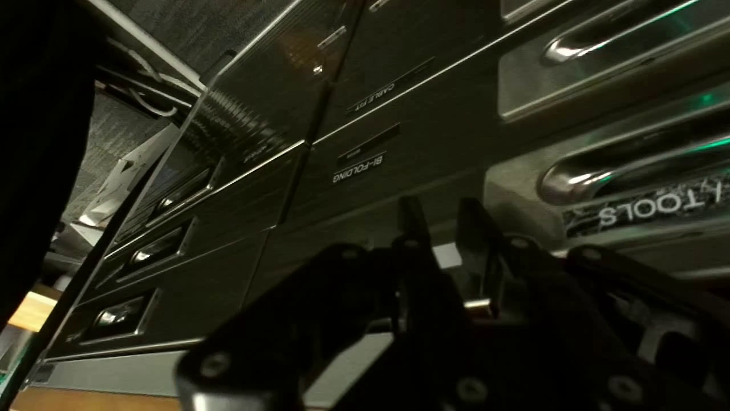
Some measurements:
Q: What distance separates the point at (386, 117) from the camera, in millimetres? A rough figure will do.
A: 316
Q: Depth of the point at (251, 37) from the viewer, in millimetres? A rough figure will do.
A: 1208
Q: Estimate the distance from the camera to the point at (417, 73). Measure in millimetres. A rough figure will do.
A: 323
